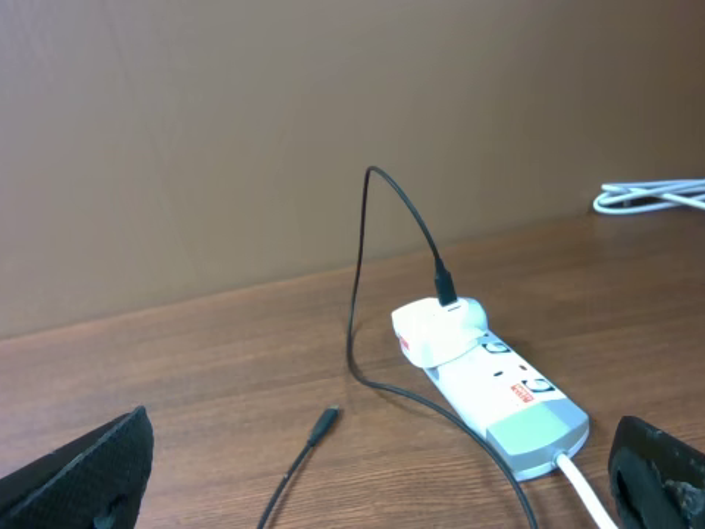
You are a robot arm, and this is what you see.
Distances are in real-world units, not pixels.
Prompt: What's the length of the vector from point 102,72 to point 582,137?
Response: Approx. 23 inches

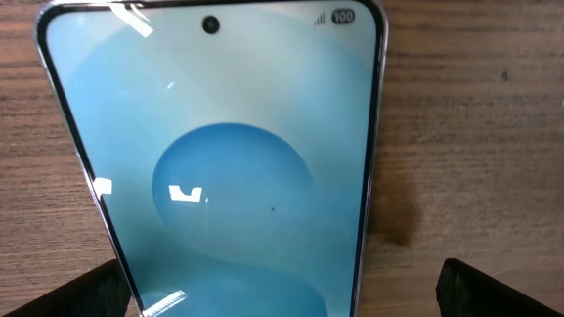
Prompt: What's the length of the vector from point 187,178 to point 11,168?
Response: Approx. 2 inches

